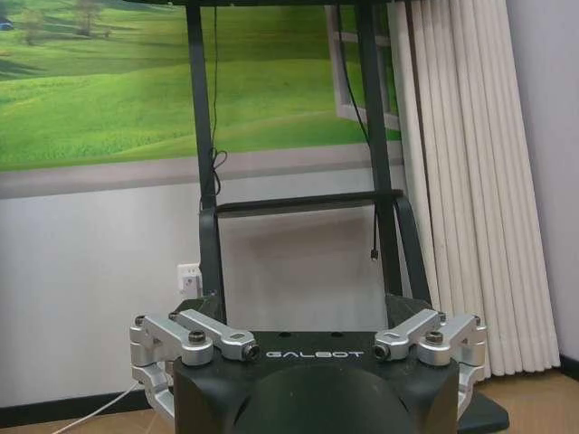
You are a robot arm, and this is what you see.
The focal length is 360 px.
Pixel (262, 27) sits 114.7 cm from the camera.
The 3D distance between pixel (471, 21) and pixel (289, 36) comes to 55.9 cm.
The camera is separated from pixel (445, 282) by 102.2 cm.
